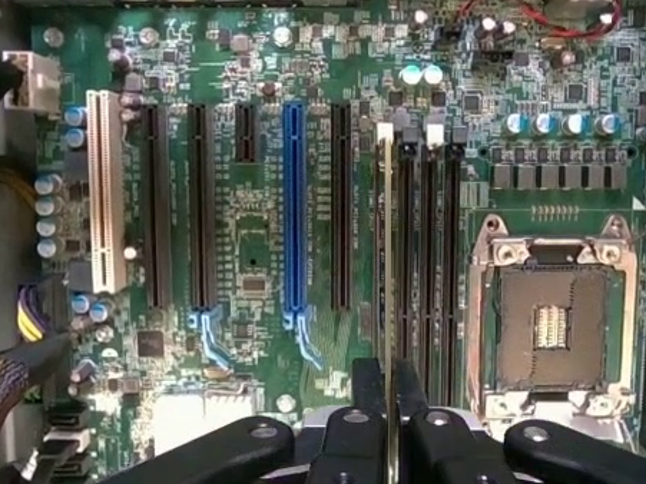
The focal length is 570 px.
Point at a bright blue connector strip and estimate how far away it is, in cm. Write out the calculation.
Position in the image: (297, 317)
Endpoints: (286, 104), (303, 356)
Span in the image = sqrt((303 - 286)^2 + (356 - 104)^2) = 253 px
Real span ≈ 10.7 cm
Depth = focal length * real span / span in the image = 570 * 10.7 / 253 = 24.1 cm
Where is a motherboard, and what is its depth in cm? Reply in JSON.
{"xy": [290, 194], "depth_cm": 24.1}
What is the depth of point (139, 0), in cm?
23.8
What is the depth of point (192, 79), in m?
0.24
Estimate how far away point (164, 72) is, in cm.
24.5
